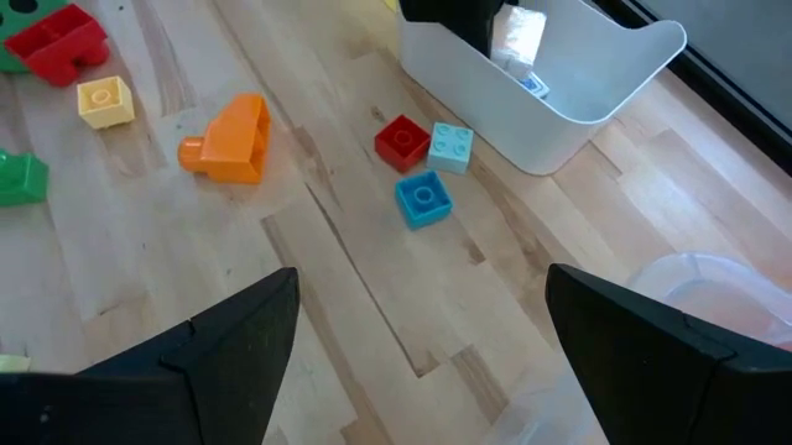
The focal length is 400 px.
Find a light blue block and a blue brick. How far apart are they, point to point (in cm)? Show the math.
Light blue block: at (452, 137), depth: about 31.6 cm
Blue brick: at (425, 202), depth: about 28.9 cm
Difference across the image: about 5.7 cm
Depth difference = 31.6 - 28.9 = 2.7 cm
Total distance = sqrt(difference across the image^2 + depth difference^2) = sqrt(5.7^2 + 2.7^2) = 6.3 cm
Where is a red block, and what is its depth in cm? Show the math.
Location: (58, 45)
Edges: (28, 67), (100, 26)
Span in pixels = sqrt((100 - 28)^2 + (67 - 26)^2) = 83 px
Real span: about 6.2 cm
Depth = focal length * real span / span in pixels = 400 * 6.2 / 83 = 29.9 cm
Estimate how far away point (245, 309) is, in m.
0.079
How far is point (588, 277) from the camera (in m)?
0.095
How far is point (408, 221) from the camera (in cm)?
29.5
